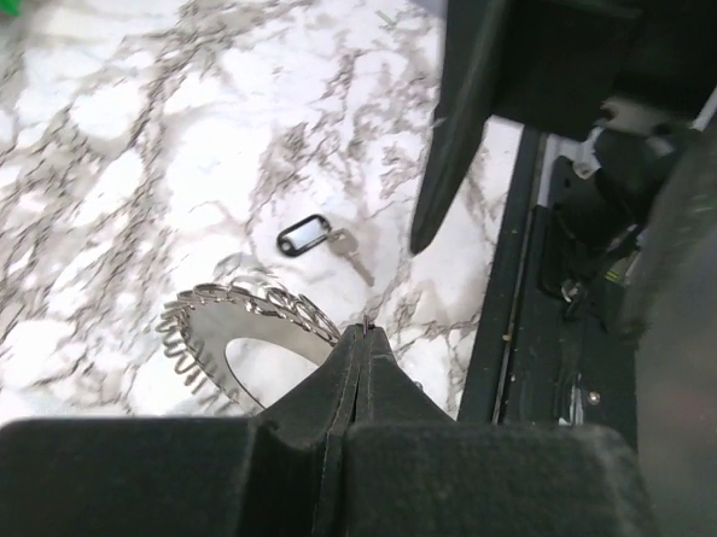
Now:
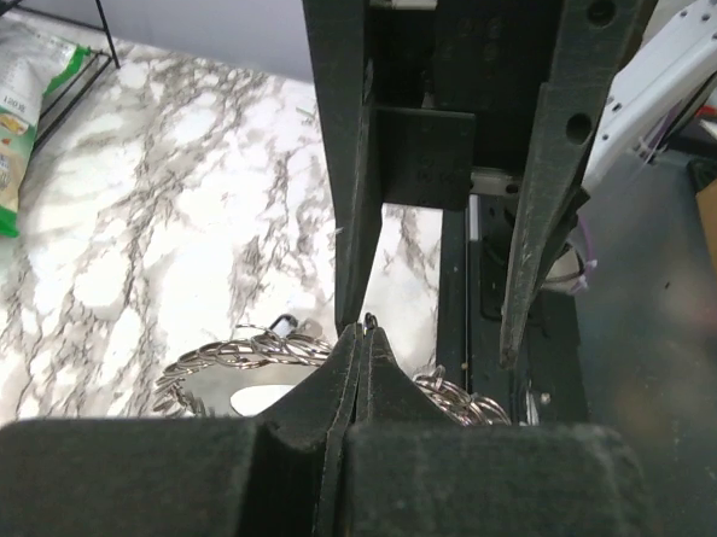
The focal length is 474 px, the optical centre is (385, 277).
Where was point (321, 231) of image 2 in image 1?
[379, 141]
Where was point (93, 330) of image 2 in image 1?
[82, 161]
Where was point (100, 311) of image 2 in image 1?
[97, 143]
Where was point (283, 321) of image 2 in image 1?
[314, 221]
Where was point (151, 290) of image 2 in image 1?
[166, 139]
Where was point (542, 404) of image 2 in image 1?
[590, 404]
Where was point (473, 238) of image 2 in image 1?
[542, 204]
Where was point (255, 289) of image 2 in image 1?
[289, 177]
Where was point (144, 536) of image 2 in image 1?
on the gripper
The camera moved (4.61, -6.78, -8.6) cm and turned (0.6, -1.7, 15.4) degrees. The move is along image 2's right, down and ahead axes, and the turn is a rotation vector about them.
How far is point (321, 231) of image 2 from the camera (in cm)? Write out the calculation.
In image 1: (379, 141)
Lens distortion: small
With the camera's turn undone = (379, 141) rotated by (-0.6, 1.7, -15.4) degrees = (358, 151)
Parallax in y = 151 − 231 = -80 px
Pixels from centre = 151 − 277 = -126 px
Depth = (focal length × move down − pixels from centre × move ahead) / parallax = (474 × (-6.78) − (-126) × (-8.6)) / (-80) = (-3213.72 − 1083.6) / (-80) = -4297.32 / (-80) = 53.7 cm
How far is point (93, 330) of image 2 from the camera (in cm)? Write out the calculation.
In image 1: (82, 161)
Lens distortion: small
With the camera's turn undone = (82, 161) rotated by (-0.6, 1.7, -15.4) degrees = (83, 249)
Parallax in y = 249 − 330 = -81 px
Pixels from centre = 249 − 277 = -28 px
Depth = (focal length × move down − pixels from centre × move ahead) / parallax = (474 × (-6.78) − (-28) × (-8.6)) / (-81) = (-3213.72 − 240.8) / (-81) = -3454.52 / (-81) = 42.6 cm
